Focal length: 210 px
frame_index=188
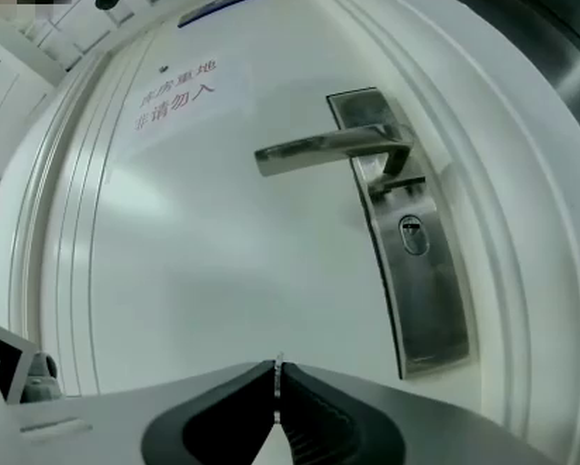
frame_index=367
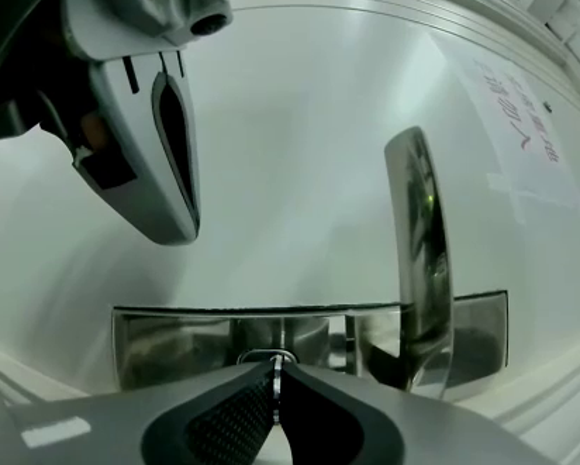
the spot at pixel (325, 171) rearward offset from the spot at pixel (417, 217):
8 cm
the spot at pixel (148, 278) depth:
15 cm
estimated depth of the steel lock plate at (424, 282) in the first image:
17 cm
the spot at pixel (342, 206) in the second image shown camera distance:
16 cm
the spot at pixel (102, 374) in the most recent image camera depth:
12 cm
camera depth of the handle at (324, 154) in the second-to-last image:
17 cm
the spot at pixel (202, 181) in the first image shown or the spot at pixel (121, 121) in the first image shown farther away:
the spot at pixel (121, 121) in the first image shown
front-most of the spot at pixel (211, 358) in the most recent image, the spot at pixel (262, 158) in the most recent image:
the spot at pixel (211, 358) in the most recent image
